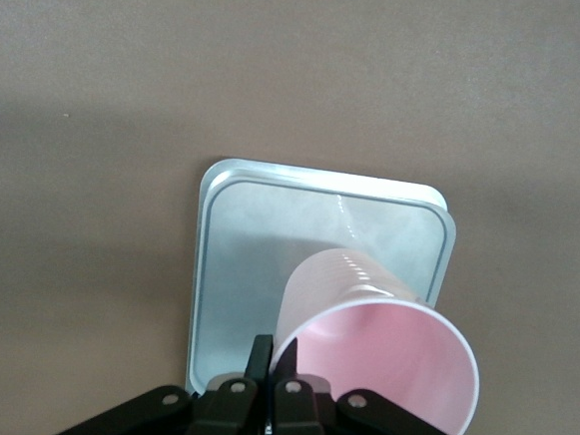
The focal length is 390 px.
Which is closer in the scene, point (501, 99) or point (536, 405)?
point (501, 99)

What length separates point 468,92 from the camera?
22.8 centimetres

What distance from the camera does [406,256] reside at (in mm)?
217

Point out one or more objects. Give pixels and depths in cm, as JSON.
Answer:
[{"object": "grey scale", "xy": [238, 272], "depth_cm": 21.6}, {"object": "pink cup", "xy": [376, 353], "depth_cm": 19.9}]

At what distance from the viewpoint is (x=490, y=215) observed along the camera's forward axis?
252 mm

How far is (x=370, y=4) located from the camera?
0.696 feet

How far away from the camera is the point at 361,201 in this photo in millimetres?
208

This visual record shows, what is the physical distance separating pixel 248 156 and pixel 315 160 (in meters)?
0.041

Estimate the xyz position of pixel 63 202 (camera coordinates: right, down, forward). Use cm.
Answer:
(-13.7, -0.9, 23.6)

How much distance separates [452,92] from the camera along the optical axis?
22.8cm

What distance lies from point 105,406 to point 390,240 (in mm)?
237

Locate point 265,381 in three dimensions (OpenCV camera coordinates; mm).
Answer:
(-8, 55, 129)

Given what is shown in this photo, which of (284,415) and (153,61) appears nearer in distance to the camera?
(284,415)

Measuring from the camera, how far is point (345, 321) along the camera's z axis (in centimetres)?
22.5

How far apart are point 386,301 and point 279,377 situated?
45mm

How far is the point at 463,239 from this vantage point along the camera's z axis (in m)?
0.256

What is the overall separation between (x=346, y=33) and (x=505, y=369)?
26.9 centimetres

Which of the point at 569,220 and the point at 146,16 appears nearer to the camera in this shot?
the point at 146,16
